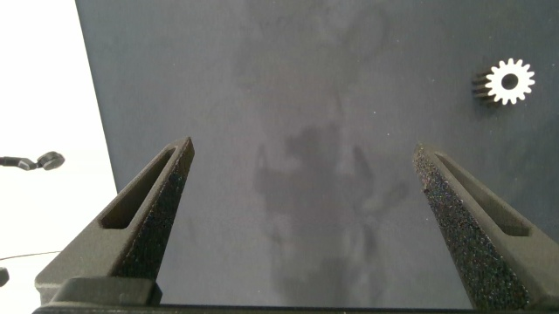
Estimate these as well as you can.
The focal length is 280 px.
Q1. The loose gear located at 508,82 and pixel 480,298: which one is nearer to the camera?
A1. pixel 480,298

Q2. Checking: how far is pixel 336,141 from my camera right now? [mm]
A2. 319 mm

Q3. Find the depth of pixel 238,102. [mm]
A3. 327 mm

Q4. what depth is pixel 310,203 at
[mm]
A4. 331 mm

